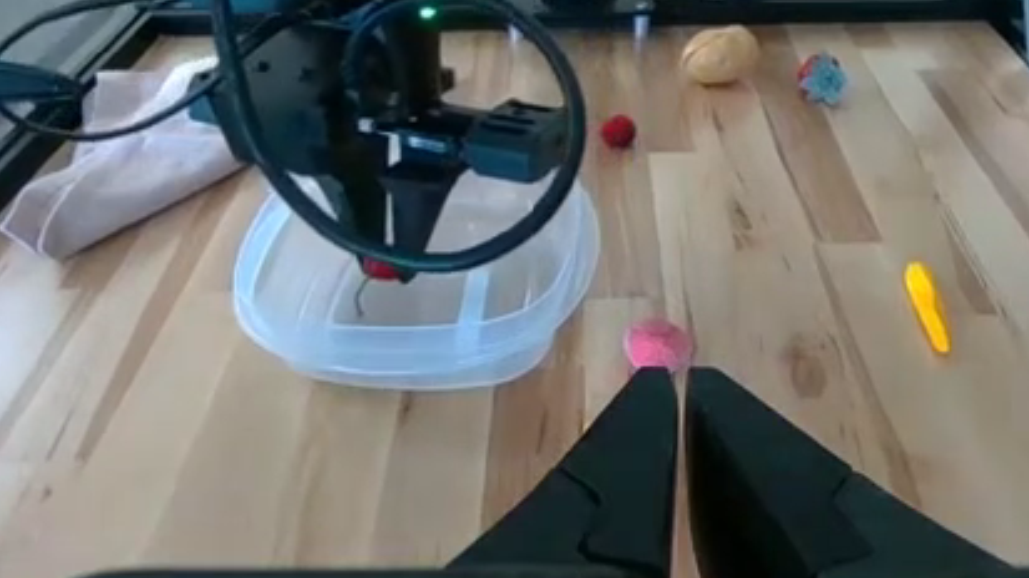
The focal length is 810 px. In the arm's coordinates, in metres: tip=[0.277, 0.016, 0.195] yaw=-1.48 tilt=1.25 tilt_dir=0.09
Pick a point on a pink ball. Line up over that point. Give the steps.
Pink ball: pixel (659, 347)
Where the gripper would land: below the picture
Error right in the picture: about 0.008 m
Error up in the picture: about 0.219 m
Picture right, in the arm's axes = (cos(yaw), sin(yaw)) = (cos(-1.48), sin(-1.48)) = (0.091, -0.996)
Picture up, in the arm's axes = (-sin(yaw), cos(yaw)) = (0.996, 0.091)
Move = error right * picture right + error up * picture up = 0.008 * (0.091, -0.996) + 0.219 * (0.996, 0.091) = (0.219, 0.012) m
Goal = tip + move = (0.277, 0.016) + (0.219, 0.012) = (0.496, 0.028) m
Distance to move = sqrt(0.219^2 + 0.012^2) = 0.219 m
Lined up already (within 0.02 m)? 0.219 >= 0.02, so no
